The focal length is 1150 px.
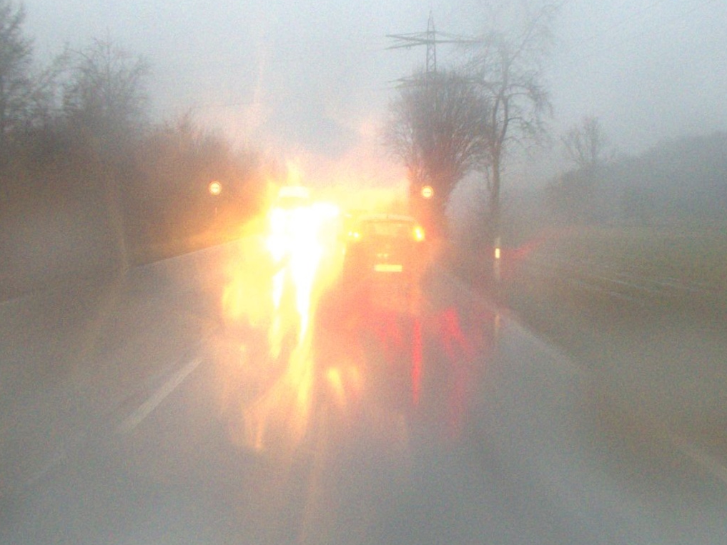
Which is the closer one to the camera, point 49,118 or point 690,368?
point 690,368

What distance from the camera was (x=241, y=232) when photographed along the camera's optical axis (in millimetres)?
57507

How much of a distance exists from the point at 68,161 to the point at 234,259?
15243 mm

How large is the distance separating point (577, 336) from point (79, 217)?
44.5 ft

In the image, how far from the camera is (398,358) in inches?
804

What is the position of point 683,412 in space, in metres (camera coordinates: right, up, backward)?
(2.53, -1.05, -9.13)

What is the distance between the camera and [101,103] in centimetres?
4390

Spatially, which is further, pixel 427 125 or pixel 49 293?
pixel 427 125

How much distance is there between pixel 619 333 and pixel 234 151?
44.9 meters

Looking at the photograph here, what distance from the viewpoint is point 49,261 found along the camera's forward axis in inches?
965

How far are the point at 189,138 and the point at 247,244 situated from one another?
5777 mm

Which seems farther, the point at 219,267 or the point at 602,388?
the point at 219,267

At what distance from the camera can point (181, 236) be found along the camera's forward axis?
187 feet

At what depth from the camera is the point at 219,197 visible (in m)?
57.3

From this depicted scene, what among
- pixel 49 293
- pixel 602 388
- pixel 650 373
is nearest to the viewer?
pixel 602 388

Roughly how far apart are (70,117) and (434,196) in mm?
20076

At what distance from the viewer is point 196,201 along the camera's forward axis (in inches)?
2250

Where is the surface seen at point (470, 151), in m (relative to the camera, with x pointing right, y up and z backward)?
(5.34, 5.72, -57.11)

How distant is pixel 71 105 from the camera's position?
4375 centimetres

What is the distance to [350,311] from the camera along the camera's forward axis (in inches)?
803

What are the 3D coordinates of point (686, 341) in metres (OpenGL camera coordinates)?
(3.46, -0.71, -12.35)

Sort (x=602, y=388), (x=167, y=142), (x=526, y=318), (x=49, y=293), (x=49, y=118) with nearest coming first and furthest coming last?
1. (x=602, y=388)
2. (x=526, y=318)
3. (x=49, y=293)
4. (x=49, y=118)
5. (x=167, y=142)

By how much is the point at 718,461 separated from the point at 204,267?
5101cm
